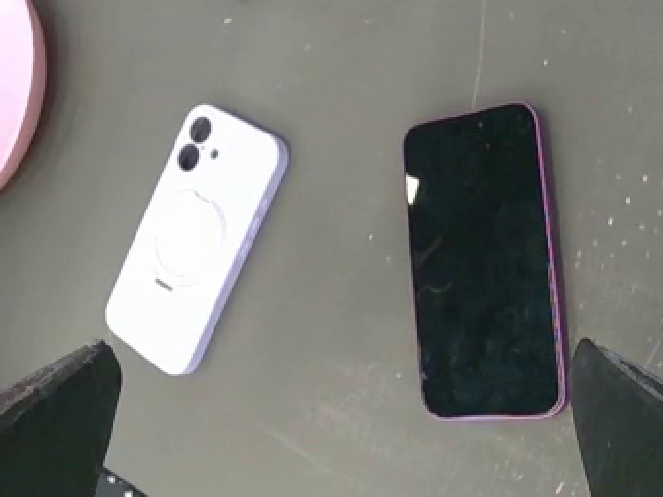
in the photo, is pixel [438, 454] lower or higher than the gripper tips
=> In the photo, pixel [438, 454] appears lower than the gripper tips.
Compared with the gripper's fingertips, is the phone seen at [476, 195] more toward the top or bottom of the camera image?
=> The phone seen at [476, 195] is closer to the top edge than the gripper's fingertips.
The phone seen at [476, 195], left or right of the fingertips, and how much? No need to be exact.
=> From here, 6 cm right.
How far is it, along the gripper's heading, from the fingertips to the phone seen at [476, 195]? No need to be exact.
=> Roughly 17 cm ahead of the tips.
